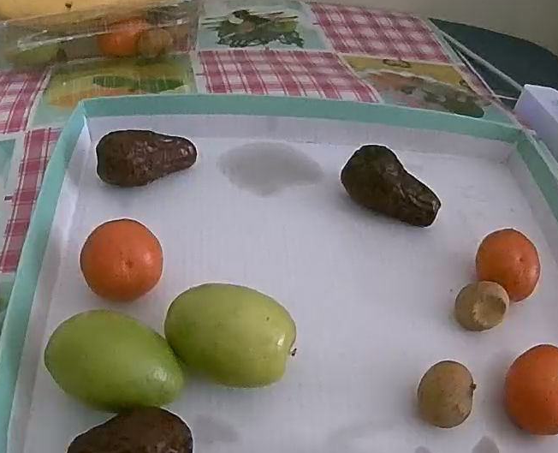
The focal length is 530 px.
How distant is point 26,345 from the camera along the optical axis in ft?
0.64

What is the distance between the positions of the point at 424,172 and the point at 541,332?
0.401 ft

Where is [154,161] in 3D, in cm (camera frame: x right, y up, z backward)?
(-6.4, 3.6, -27.3)

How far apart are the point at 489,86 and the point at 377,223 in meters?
0.27

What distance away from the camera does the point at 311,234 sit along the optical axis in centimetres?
27.4

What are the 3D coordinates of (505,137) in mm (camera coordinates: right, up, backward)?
(157, 67, -337)

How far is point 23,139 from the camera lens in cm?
31.4

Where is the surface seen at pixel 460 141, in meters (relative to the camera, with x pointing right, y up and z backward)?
(0.123, 0.061, -0.339)

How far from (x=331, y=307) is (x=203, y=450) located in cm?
9.0

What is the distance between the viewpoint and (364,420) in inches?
8.05

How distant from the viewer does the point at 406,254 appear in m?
0.27

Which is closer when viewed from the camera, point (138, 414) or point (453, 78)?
point (138, 414)

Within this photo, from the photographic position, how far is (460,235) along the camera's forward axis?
0.954 ft

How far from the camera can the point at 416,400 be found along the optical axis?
215 millimetres

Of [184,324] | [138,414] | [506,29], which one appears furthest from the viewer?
[506,29]

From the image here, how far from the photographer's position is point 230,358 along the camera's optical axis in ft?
0.61

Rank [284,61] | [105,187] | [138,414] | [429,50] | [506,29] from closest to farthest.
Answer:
[138,414], [105,187], [284,61], [429,50], [506,29]

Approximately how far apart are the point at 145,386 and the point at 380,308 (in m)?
0.12

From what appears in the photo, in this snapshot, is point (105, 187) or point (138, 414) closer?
point (138, 414)

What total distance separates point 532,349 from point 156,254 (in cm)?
17.2

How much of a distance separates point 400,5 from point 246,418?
51.9cm

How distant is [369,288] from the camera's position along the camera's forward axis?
10.00 inches

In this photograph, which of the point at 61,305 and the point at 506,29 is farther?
the point at 506,29
